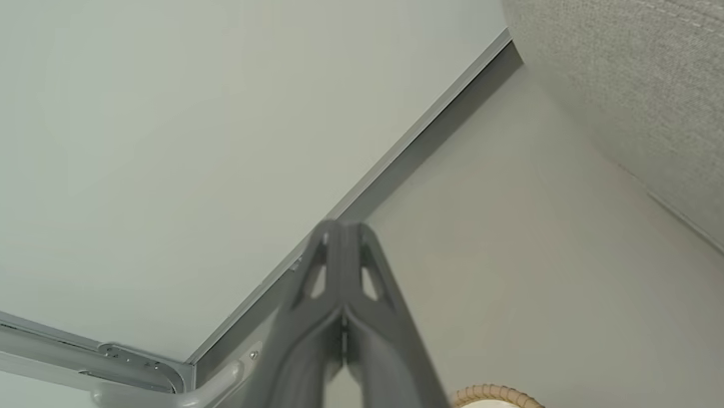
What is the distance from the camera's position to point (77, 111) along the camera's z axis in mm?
590

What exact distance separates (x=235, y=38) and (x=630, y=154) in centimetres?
45.7

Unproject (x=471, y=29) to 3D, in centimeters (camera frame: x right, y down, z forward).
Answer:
(14.6, -23.4, 66.5)

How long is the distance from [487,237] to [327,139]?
25.9cm

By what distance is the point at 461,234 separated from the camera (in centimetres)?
68.2

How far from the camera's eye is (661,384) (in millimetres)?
442

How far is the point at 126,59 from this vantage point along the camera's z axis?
22.45 inches

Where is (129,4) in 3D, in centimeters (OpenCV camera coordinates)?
(-26.5, -22.8, 53.5)

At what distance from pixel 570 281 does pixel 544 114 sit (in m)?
0.239

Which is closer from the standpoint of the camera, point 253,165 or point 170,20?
point 170,20

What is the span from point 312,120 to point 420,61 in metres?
0.168

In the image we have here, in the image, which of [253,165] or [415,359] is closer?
[415,359]

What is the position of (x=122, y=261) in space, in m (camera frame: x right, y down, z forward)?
(-0.376, 0.090, 0.748)

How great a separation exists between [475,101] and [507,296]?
32.9cm

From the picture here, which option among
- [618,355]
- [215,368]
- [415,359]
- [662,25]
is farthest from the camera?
[215,368]

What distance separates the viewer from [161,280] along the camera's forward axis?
0.792 m

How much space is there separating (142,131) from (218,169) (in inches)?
4.58

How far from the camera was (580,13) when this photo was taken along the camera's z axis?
269mm

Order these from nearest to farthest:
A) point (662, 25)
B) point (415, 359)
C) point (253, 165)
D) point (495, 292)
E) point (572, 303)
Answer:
point (415, 359), point (662, 25), point (572, 303), point (495, 292), point (253, 165)

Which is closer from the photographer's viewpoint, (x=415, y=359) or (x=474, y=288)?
(x=415, y=359)

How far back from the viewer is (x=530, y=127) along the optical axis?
0.674 meters

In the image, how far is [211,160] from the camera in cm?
68.4

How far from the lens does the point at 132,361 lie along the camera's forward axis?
870mm
